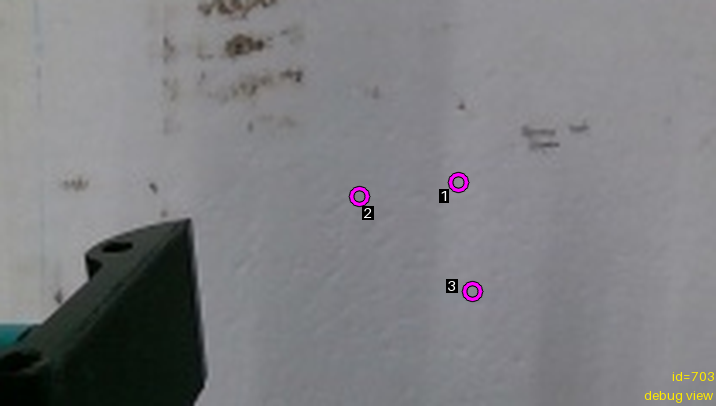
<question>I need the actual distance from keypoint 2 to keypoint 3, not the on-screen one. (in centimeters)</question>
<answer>4 cm</answer>
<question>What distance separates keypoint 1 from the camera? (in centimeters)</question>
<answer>18 cm</answer>
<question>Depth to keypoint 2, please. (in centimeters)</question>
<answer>19 cm</answer>
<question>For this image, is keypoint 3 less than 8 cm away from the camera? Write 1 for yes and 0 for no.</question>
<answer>0</answer>
